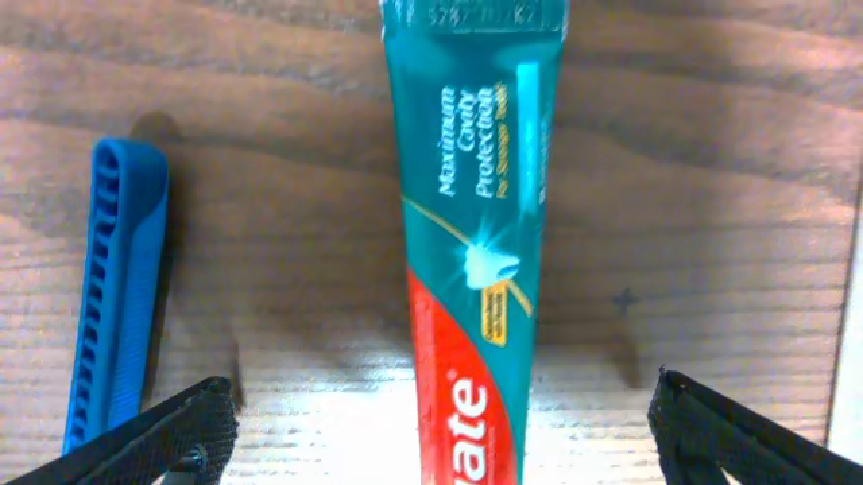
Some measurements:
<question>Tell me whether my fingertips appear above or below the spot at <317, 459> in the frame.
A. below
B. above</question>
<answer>B</answer>
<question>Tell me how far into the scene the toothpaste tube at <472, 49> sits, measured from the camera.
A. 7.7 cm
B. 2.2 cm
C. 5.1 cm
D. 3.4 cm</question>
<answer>A</answer>
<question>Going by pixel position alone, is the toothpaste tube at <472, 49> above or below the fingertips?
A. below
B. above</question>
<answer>B</answer>
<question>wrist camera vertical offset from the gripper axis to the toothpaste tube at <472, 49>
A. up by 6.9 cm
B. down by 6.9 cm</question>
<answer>A</answer>
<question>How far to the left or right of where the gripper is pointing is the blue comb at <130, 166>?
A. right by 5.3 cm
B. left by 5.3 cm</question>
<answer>B</answer>
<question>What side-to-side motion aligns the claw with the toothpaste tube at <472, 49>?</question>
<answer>Right by 0.8 cm.</answer>
